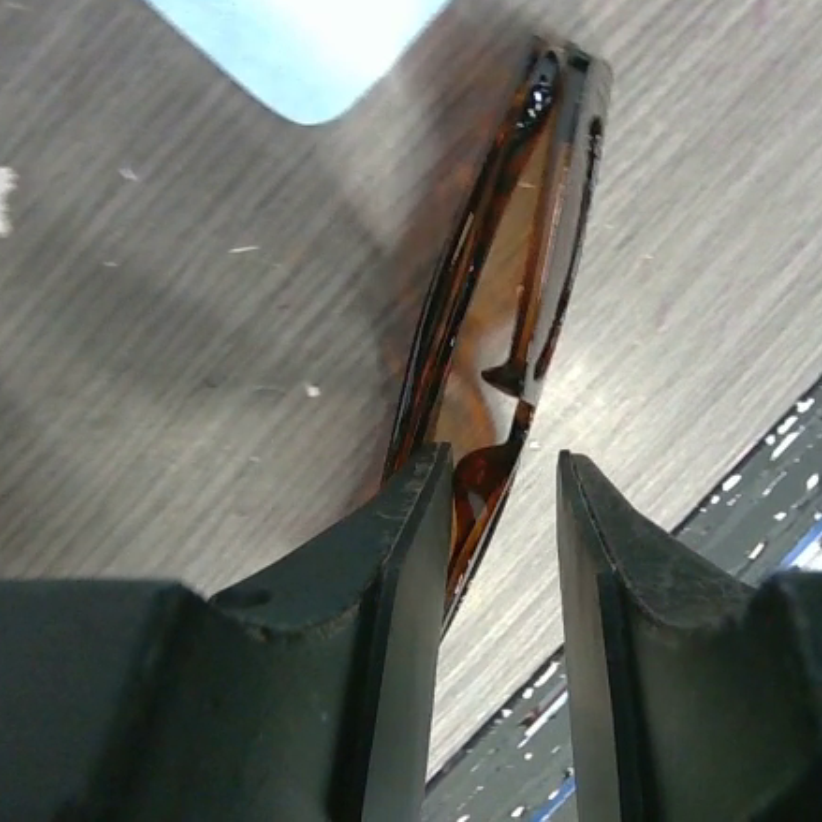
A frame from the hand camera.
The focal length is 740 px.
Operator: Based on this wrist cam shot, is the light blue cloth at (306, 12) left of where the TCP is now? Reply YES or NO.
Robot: YES
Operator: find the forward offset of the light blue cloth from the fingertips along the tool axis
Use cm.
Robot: 3.8 centimeters
